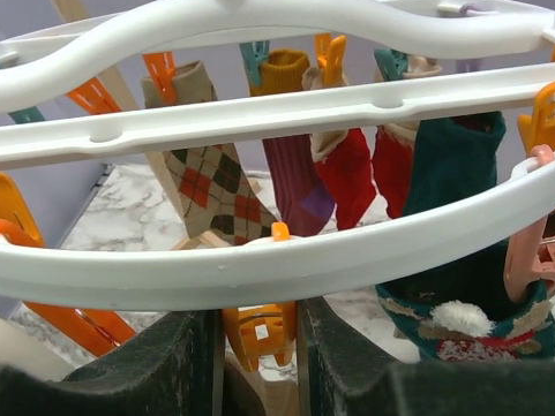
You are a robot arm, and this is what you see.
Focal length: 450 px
Operator: distance camera the point at x=8, y=53
I need it in centimetres. Roughly is fine.
Robot: 25 centimeters
Operator: Could you estimate how far the point at x=37, y=14 is from the camera (centimetres)? Roughly is fine.
Robot: 71 centimeters
Operator: Kindly provide the distance between the point at x=8, y=53 and the point at x=37, y=14. I need it in centimetres. Roughly is fine.
Robot: 55 centimeters
Operator: Check the photo: how much farther is the point at x=381, y=234 than the point at x=112, y=365 (centimetres)? Roughly is fine.
Robot: 2 centimeters
Operator: Tell which is farther away: the point at x=360, y=120 or the point at x=6, y=282.
Robot: the point at x=360, y=120
Operator: Say the depth of the point at x=180, y=304. I need it in centimetres. Roughly is fine.
Robot: 10 centimeters
Operator: Quick check: how far is the point at x=180, y=304 from the point at x=6, y=282 (centimetres)? Roughly is fine.
Robot: 4 centimeters
